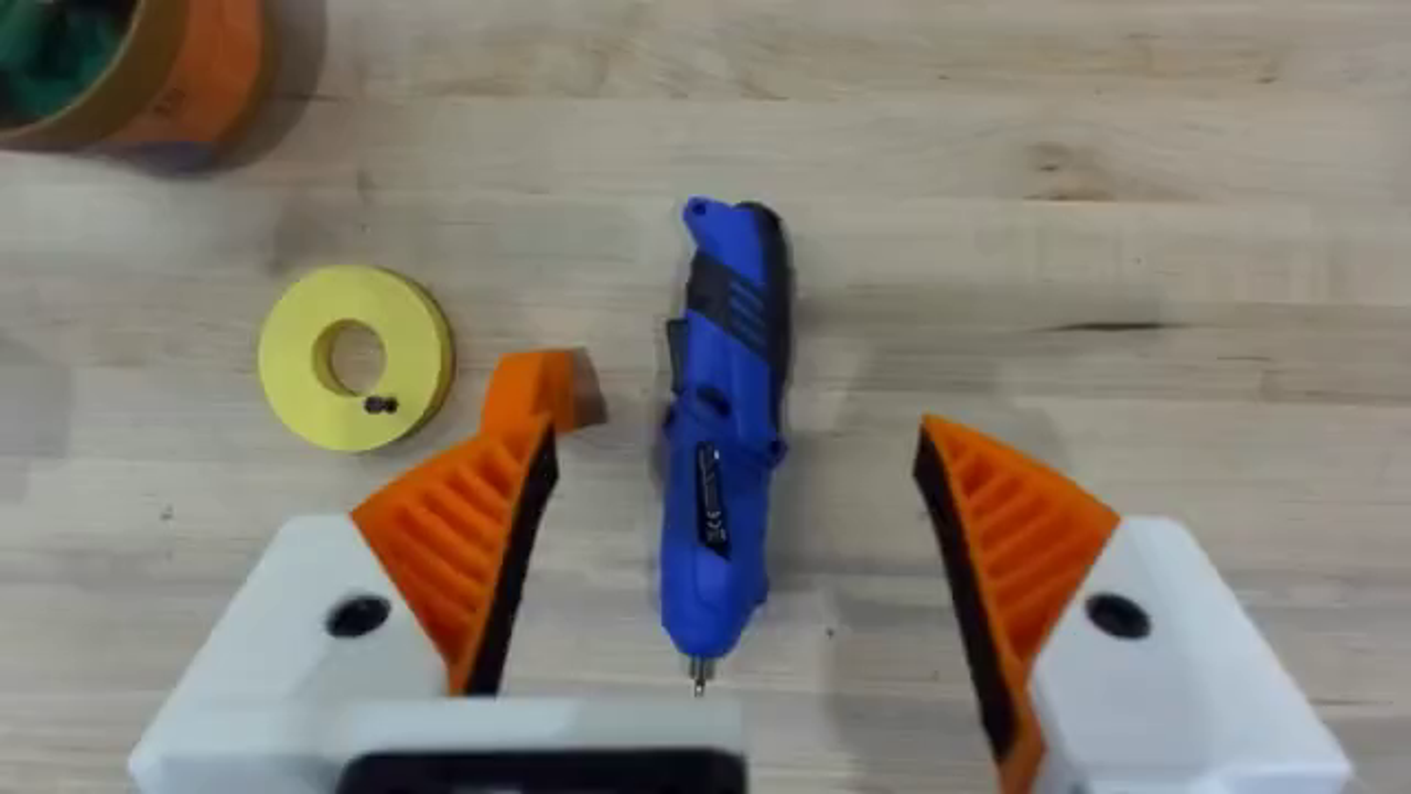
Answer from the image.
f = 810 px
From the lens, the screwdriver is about 346 millimetres away.
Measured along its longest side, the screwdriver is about 217 millimetres.
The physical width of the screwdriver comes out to 54 millimetres.
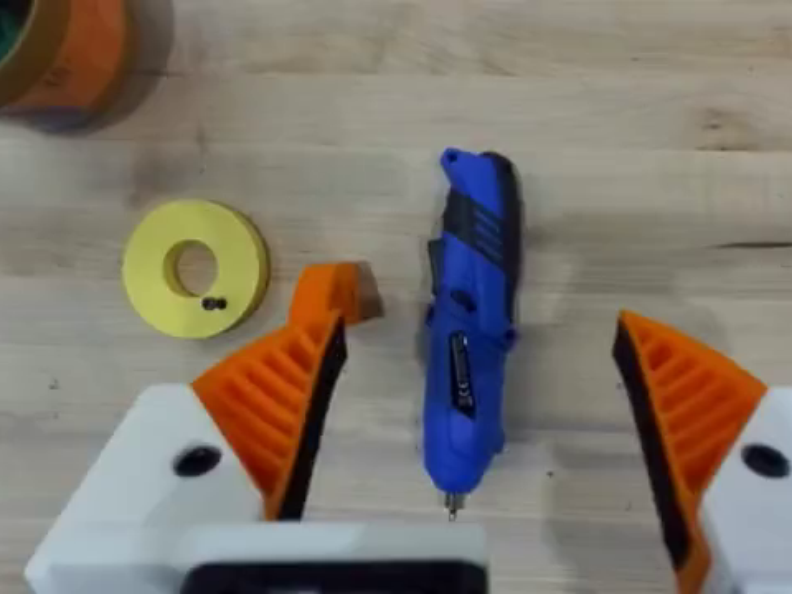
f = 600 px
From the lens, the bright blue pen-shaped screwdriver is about 346 millimetres away.
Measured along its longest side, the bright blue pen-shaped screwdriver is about 215 millimetres.
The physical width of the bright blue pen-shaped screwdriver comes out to 54 millimetres.
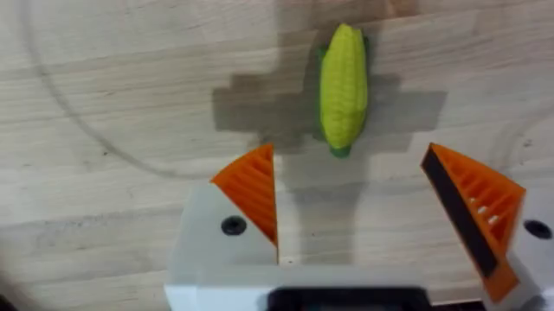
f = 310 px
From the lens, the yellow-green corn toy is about 203 millimetres away.
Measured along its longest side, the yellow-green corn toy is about 92 millimetres.
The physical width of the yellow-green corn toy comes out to 33 millimetres.
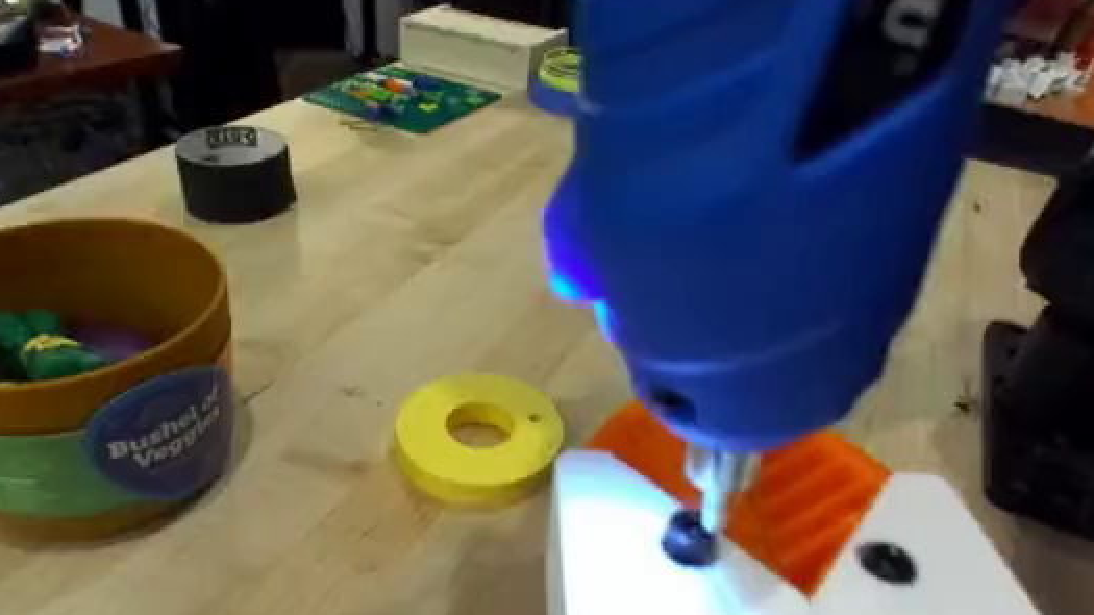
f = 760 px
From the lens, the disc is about 414 millimetres away.
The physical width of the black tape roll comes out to 80 millimetres.
